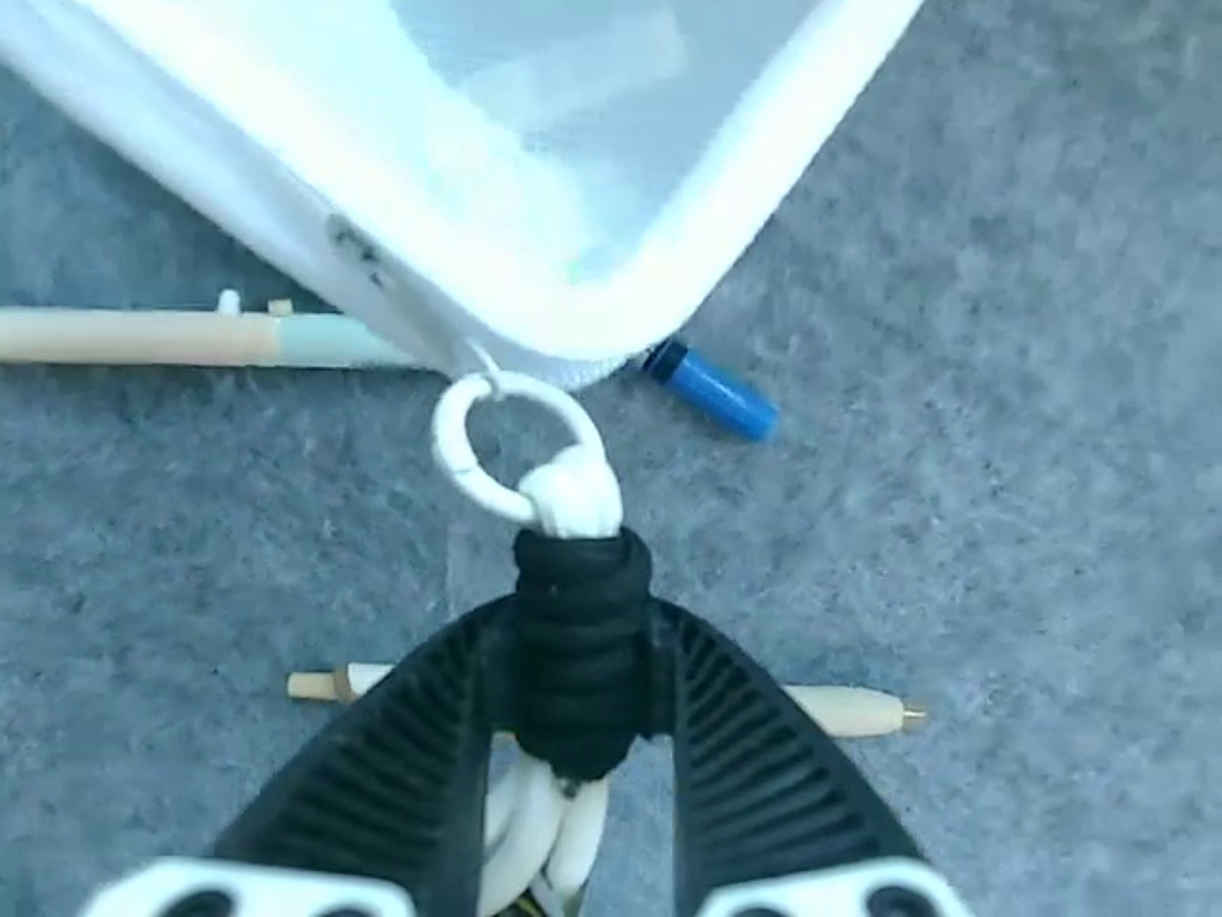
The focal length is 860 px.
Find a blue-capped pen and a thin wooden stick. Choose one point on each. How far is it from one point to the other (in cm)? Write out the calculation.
Blue-capped pen: at (711, 388), depth ~ 19.1 cm
Thin wooden stick: at (841, 713), depth ~ 19.2 cm
Difference in the image plane ~ 7.8 cm
Depth difference = 19.2 - 19.1 = 0.1 cm
Distance = sqrt(difference in the image plane**2 + depth difference**2) = sqrt(7.8**2 + 0.1**2) = 7.8 cm
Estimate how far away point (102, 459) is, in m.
0.199
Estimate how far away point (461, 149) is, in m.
0.188
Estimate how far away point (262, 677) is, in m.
0.200
